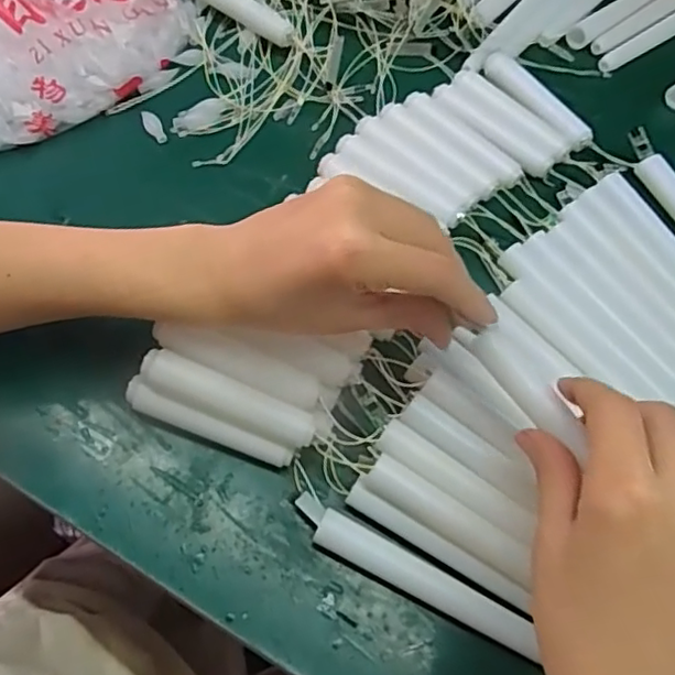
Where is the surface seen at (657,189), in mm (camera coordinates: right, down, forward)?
(193, -91, 431)

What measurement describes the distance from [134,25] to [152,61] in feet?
0.089

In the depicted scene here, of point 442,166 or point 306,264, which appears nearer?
point 306,264

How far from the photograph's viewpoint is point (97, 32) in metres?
0.431

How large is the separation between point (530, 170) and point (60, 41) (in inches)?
12.58

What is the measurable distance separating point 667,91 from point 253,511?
389 mm

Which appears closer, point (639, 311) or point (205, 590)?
point (205, 590)

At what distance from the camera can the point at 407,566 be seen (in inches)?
12.24

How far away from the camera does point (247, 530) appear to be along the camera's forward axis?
1.048 feet

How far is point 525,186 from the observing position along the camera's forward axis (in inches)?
16.70

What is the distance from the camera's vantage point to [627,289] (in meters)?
0.395

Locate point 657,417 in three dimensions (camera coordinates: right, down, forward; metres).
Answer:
(0.113, 0.028, 0.255)

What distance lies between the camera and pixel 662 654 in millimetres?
207

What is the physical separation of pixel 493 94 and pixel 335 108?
0.105m

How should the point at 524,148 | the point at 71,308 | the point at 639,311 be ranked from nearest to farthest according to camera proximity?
the point at 71,308
the point at 639,311
the point at 524,148

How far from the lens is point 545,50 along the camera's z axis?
490mm

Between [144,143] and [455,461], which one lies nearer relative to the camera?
[455,461]

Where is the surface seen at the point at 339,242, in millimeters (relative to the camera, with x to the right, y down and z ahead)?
(-1, -37, 258)

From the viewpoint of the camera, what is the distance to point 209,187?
427 millimetres

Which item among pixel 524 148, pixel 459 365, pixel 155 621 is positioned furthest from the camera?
pixel 155 621

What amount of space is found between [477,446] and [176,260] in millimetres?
164

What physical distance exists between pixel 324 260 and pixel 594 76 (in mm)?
326

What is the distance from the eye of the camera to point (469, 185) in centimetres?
41.4
